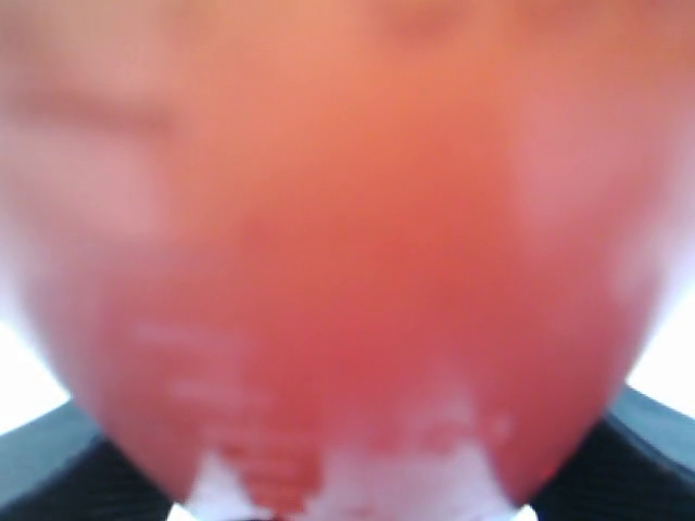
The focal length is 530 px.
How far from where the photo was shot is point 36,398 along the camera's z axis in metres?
0.278

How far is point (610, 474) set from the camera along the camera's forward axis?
76 mm

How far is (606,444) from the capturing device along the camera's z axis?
0.076 metres

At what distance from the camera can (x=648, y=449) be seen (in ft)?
0.228
